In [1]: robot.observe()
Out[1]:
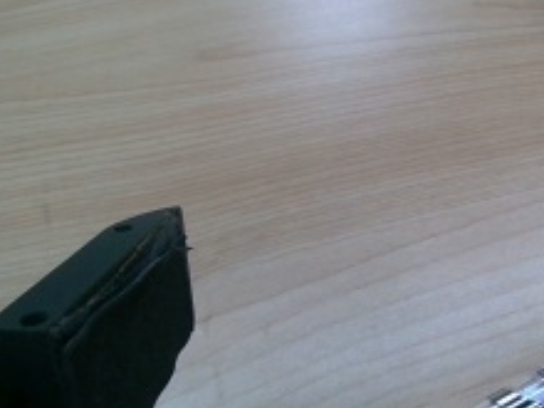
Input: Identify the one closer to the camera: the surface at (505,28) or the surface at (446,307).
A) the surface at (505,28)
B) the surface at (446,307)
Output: B
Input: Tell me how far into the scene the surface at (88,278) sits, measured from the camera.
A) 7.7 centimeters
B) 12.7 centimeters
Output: A
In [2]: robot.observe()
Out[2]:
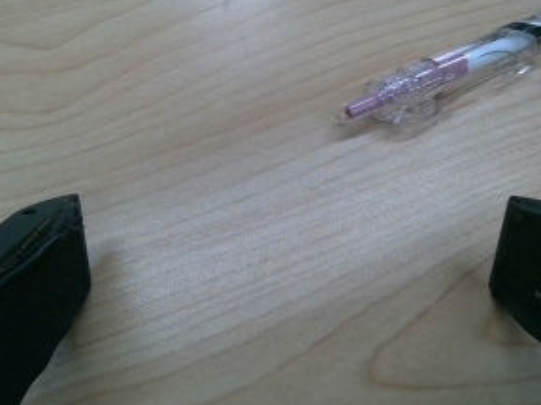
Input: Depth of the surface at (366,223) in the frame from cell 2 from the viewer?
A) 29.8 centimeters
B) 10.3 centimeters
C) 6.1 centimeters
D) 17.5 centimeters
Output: B
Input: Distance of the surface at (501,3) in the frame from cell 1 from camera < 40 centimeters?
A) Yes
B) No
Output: A
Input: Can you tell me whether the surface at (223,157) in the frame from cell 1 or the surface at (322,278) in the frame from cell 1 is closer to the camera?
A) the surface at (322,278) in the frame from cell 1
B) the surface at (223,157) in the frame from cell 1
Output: A
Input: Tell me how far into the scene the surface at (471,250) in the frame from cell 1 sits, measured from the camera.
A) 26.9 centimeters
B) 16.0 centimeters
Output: B
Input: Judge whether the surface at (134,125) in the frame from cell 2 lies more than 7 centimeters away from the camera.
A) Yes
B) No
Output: A
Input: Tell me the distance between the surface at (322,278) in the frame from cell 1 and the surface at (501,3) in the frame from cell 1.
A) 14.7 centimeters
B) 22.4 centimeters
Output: A
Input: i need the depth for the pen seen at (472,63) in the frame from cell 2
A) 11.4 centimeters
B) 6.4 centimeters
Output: A
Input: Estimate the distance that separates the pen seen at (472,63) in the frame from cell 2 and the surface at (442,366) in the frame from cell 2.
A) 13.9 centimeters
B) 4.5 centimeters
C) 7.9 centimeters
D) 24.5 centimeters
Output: C
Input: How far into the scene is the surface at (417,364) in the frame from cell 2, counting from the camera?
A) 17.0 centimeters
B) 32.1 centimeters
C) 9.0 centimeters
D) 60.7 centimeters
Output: C
